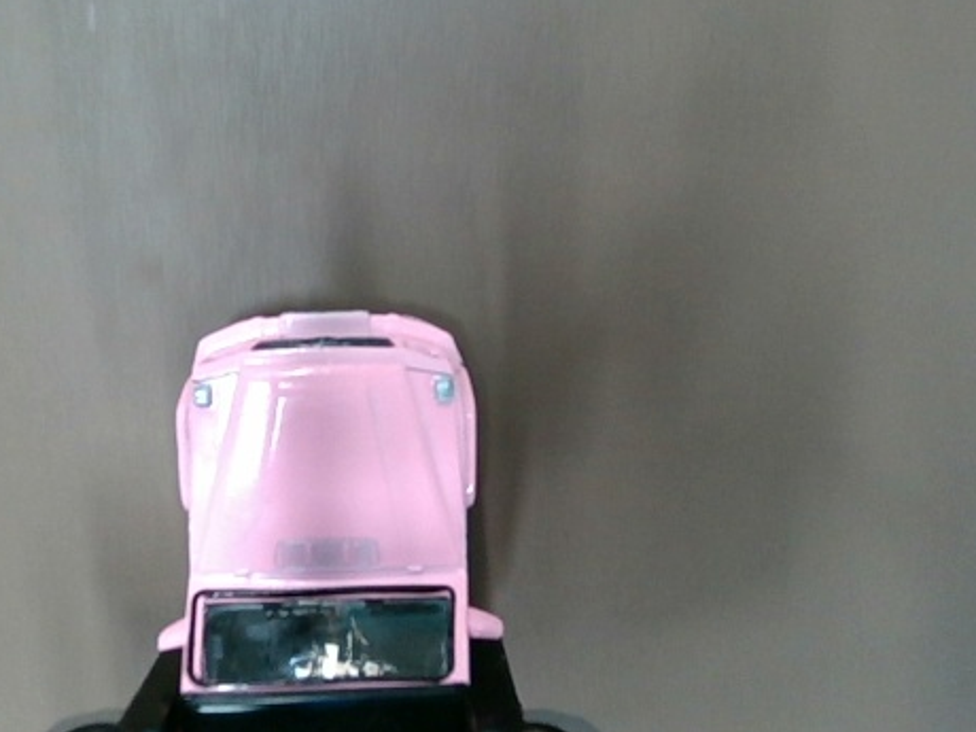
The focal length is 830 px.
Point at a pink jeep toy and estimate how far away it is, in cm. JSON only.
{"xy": [325, 423], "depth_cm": 12.5}
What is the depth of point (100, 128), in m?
0.15
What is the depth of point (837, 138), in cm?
14.4
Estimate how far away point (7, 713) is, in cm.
17.0
